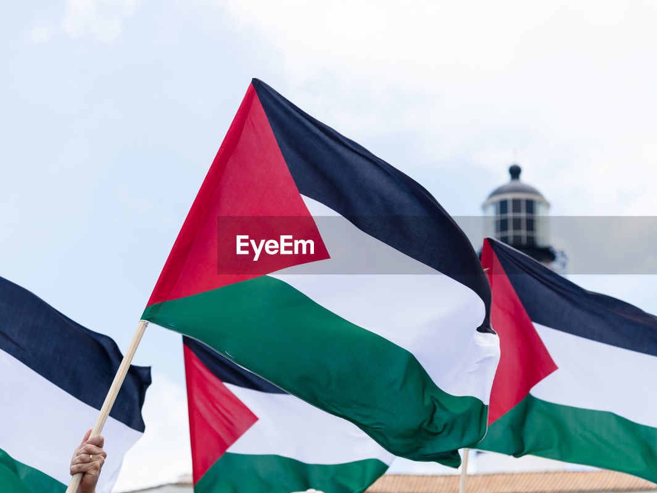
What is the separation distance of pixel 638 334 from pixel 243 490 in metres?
3.35

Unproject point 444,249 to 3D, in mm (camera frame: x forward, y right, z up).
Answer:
(4718, 585, -14)

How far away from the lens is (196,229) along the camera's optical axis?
4271 mm

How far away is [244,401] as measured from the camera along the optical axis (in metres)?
6.96

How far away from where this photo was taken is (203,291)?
164 inches

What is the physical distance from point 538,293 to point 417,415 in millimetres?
3119

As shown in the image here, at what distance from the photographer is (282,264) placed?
4.45m

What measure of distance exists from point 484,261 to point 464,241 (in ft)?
8.22

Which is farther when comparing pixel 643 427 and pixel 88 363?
pixel 643 427

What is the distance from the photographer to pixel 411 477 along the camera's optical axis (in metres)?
20.1

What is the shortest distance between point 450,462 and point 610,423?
3.05 metres

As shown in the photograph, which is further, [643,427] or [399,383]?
[643,427]

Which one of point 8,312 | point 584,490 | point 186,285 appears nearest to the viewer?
point 186,285

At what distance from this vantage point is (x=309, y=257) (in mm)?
4528

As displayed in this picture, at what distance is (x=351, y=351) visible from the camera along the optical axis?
14.5 ft

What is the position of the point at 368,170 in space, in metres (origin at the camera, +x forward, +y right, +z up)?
(4.69, 0.20, 0.38)

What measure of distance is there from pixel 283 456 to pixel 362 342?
269cm

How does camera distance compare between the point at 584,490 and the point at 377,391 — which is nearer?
the point at 377,391

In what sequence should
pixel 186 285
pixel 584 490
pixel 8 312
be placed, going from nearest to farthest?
pixel 186 285
pixel 8 312
pixel 584 490

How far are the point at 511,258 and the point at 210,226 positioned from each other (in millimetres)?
3537

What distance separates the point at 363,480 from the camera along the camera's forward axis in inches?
269

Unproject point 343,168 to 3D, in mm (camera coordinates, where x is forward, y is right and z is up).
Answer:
(4679, 78, 389)

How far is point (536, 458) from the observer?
23.8 metres
